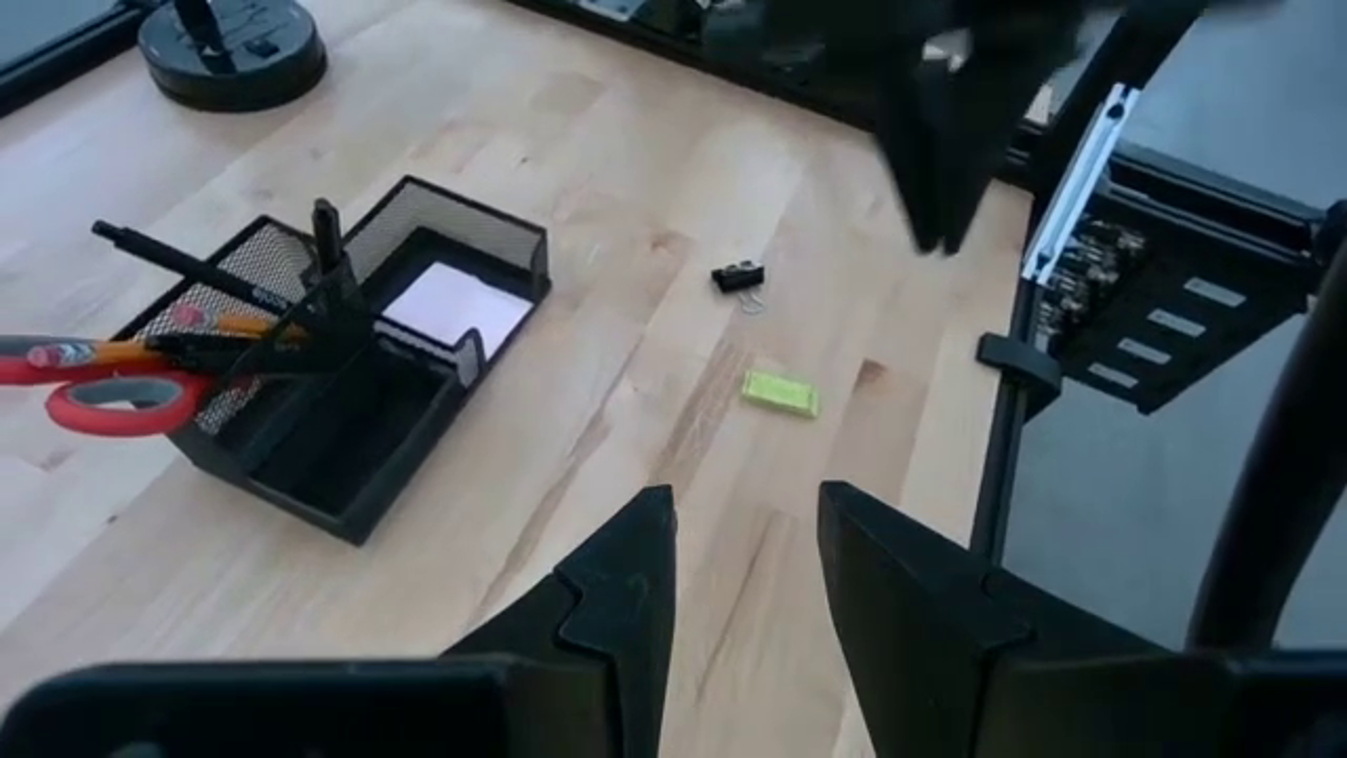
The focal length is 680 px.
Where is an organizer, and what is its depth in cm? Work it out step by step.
Position in the image: (316, 441)
Edges: (226, 480), (442, 189)
Apparent size = √((442 − 226)² + (480 − 189)²) = 362 px
Physical size ≈ 21.2 cm
Distance from the camera = focal length × physical size ÷ apparent size = 680 × 21.2 ÷ 362 = 39.8 cm
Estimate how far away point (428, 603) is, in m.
0.34
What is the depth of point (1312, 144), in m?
2.27
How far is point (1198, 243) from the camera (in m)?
0.56
